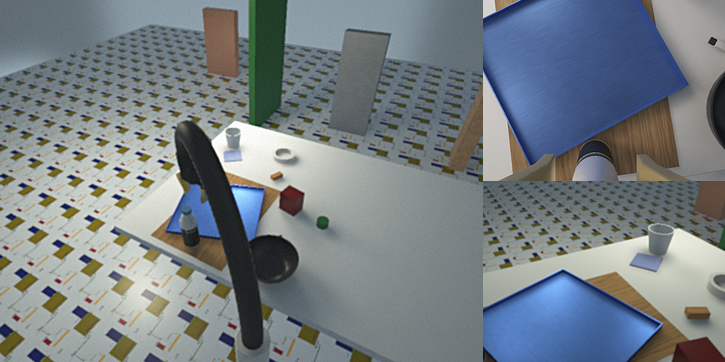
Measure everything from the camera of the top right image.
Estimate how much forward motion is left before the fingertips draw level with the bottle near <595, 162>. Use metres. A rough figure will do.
about 0.06 metres
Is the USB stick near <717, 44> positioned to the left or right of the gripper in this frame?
right
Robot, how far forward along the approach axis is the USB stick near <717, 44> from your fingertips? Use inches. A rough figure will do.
about 7 inches
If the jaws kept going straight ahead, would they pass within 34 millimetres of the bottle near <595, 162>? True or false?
true
